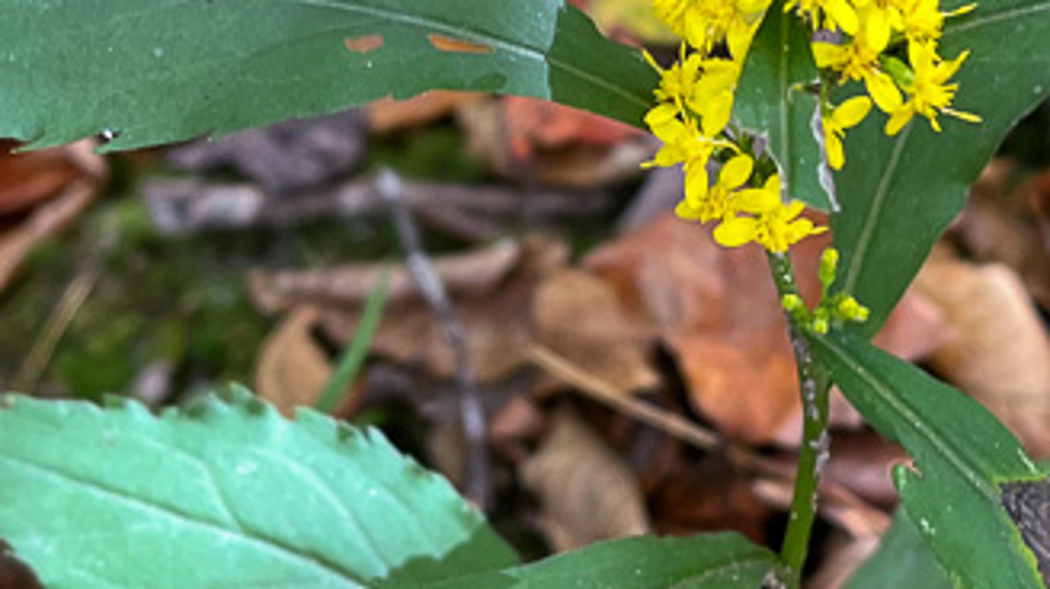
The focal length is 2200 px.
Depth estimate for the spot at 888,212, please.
22.7 cm.
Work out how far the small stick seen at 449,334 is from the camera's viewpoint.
30.0 cm.
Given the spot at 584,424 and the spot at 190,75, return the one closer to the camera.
The spot at 190,75.
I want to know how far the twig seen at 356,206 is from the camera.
32.4 cm.
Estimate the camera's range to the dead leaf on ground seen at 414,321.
31.1 cm.
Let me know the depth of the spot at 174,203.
32.4 cm.
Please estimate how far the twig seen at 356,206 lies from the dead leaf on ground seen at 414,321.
2.2 cm.
